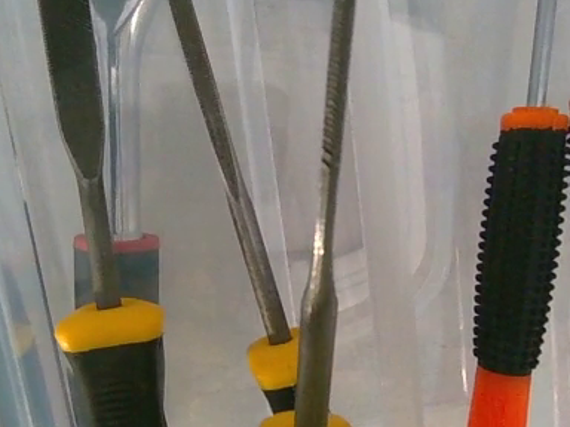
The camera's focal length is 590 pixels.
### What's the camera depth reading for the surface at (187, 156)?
20.5cm

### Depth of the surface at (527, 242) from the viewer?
10.0cm

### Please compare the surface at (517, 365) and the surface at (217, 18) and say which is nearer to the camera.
the surface at (517, 365)

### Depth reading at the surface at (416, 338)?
22.7cm

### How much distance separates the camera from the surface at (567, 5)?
22.1cm

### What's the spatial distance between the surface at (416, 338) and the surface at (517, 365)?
12.7cm

